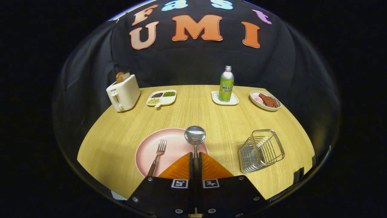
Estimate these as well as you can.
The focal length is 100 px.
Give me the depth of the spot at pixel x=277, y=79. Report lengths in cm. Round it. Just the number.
61
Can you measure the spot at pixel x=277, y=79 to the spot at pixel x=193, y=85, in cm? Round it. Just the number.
76
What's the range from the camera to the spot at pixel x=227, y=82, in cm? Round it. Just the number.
39
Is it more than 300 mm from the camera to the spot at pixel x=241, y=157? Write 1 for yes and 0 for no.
0
